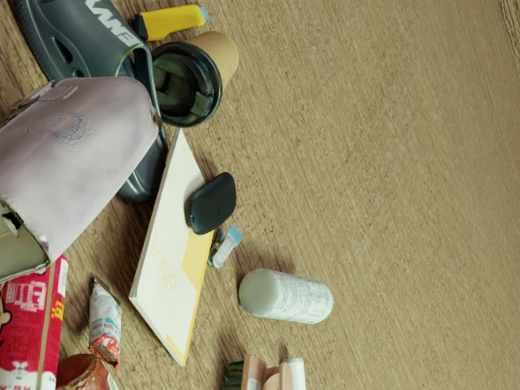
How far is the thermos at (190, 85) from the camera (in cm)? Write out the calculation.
Edges: (195, 36), (195, 126)
Actual size across the line of sight ≈ 10.0 cm
Size in the image = 126 − 36 = 90 px
Focal length ≈ 810 px
Distance = focal length × actual size / size in the image = 810 × 10.0 / 90 = 90.0 cm
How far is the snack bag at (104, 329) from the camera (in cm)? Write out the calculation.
Edges: (92, 277), (116, 370)
Actual size across the line of sight ≈ 8.7 cm
Size in the image = √((116 − 92)² + (370 − 277)²) = 96 px
Distance = focal length × actual size / size in the image = 810 × 8.7 / 96 = 73.4 cm
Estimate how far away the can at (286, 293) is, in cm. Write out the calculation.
Edges: (238, 288), (334, 306)
Actual size across the line of sight ≈ 12.1 cm
Size in the image = √((334 − 238)² + (306 − 288)²) = 98 px
Distance = focal length × actual size / size in the image = 810 × 12.1 / 98 = 100.0 cm
